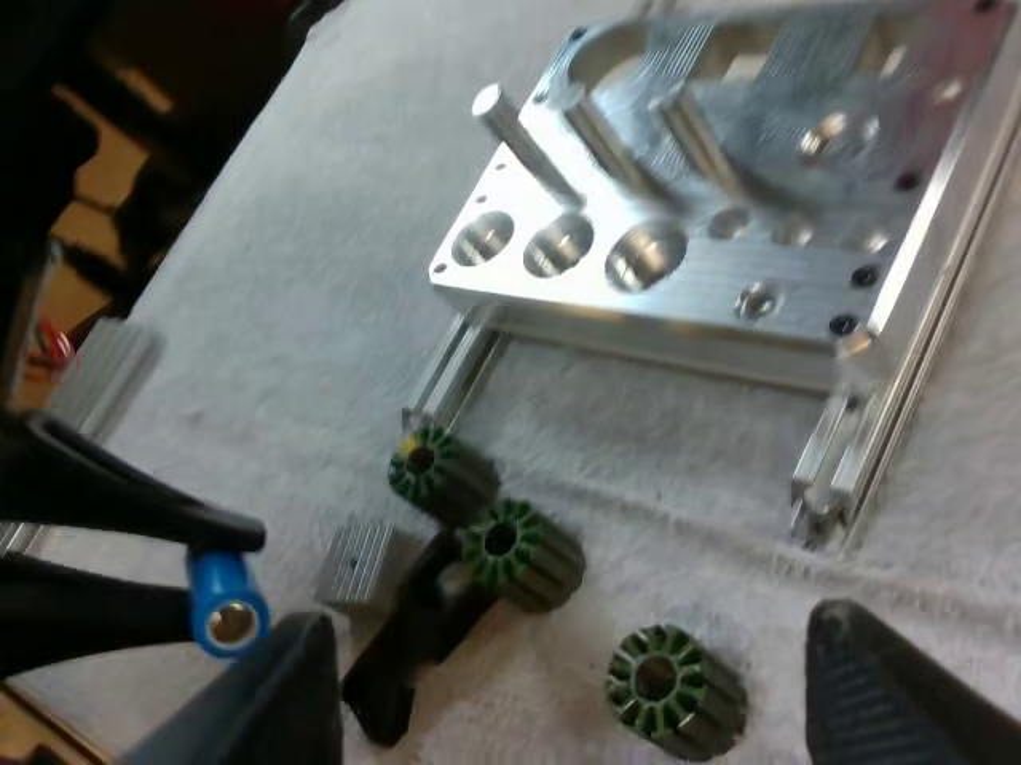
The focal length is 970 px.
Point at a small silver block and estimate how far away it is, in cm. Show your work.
Position in the image: (359, 561)
Edges: (346, 614), (386, 524)
Size in the image = sqrt((386 - 346)^2 + (614 - 524)^2) = 98 px
Actual size: about 4.7 cm
Depth = focal length * actual size / size in the image = 970 * 4.7 / 98 = 46.5 cm
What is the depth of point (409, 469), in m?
0.463
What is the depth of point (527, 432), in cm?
48.7
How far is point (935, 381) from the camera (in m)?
0.385
